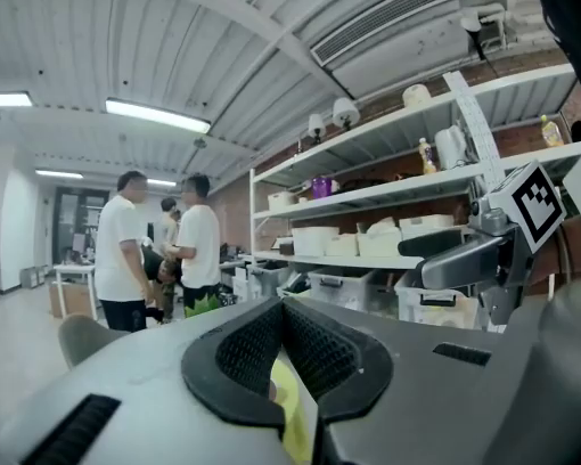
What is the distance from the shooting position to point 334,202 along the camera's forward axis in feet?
3.841

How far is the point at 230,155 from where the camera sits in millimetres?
3270

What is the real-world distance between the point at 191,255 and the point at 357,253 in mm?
1137

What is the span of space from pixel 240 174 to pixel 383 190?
10.244 feet

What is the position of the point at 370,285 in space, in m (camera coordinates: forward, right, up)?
(1.119, 0.545, -0.366)

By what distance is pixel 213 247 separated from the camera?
4.141 ft

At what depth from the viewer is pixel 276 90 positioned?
66.04 inches

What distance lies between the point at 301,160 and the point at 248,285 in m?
1.728

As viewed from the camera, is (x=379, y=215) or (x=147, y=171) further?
(x=147, y=171)

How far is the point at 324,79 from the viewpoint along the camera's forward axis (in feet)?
4.254

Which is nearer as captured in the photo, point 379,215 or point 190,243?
point 190,243

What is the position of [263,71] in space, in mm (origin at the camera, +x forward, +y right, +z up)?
(1372, -259, 1732)

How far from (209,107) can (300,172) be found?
5.147 ft

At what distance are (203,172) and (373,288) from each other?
14.916 feet

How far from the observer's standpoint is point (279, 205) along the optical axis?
1602 mm

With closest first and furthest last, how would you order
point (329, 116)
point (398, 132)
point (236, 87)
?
point (398, 132)
point (236, 87)
point (329, 116)

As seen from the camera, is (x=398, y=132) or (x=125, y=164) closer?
(x=398, y=132)

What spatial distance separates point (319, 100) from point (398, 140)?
1354 millimetres

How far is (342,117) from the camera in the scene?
116.8 centimetres

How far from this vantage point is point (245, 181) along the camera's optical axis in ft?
11.257

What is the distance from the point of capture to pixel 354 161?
1.527 meters

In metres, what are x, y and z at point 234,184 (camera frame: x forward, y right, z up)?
(3.779, -1.319, 1.128)

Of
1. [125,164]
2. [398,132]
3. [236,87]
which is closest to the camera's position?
[398,132]
